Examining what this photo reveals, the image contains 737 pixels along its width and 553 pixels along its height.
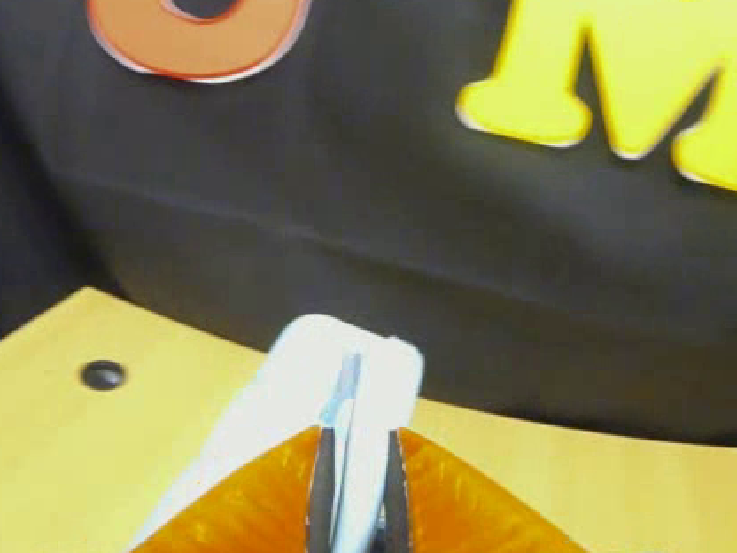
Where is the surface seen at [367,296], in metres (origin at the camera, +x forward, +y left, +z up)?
(0.567, 0.001, -0.024)

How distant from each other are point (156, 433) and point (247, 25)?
44.7cm

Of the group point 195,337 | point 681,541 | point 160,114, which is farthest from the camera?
point 195,337

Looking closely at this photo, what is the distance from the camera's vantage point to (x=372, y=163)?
0.500 m

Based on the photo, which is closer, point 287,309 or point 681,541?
point 681,541

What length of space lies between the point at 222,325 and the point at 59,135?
1.073ft

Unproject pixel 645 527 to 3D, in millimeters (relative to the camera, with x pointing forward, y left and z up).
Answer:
(455, -263, -286)

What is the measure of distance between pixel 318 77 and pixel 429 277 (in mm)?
236

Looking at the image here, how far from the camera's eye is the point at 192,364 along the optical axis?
0.596m

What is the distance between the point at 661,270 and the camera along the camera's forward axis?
0.467 metres

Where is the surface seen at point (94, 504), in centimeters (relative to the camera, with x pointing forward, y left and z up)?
(40.7, 22.6, -22.7)

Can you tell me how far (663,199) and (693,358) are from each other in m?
0.195

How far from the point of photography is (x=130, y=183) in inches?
23.28

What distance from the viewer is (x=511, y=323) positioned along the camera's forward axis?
0.534m

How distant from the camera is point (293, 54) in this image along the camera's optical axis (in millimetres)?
474

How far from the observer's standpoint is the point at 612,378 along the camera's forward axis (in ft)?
1.756

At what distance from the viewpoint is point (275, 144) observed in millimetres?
519

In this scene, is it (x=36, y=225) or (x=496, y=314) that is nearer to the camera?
(x=496, y=314)

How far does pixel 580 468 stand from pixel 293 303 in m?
0.360

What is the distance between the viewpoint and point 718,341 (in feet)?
1.581

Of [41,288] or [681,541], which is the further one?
[41,288]

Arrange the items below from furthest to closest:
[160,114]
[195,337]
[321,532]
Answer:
[195,337] > [160,114] > [321,532]

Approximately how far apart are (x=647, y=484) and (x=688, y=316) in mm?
205
